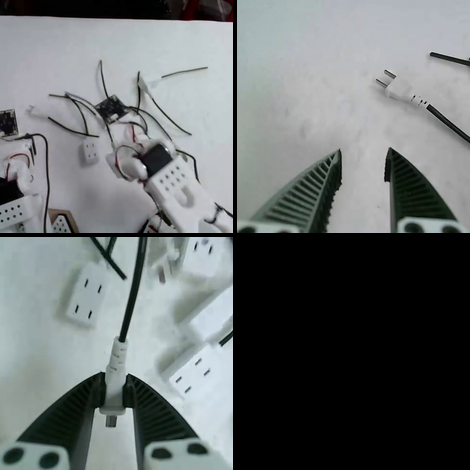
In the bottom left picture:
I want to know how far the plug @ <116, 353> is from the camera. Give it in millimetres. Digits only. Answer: 123
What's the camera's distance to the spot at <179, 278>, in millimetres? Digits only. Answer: 199
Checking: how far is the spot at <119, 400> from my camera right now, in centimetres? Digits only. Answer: 12.4
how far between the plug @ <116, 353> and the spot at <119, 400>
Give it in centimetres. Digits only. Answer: 2.7
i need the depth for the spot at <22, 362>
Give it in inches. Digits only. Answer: 8.5
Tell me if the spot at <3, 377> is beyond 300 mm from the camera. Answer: no
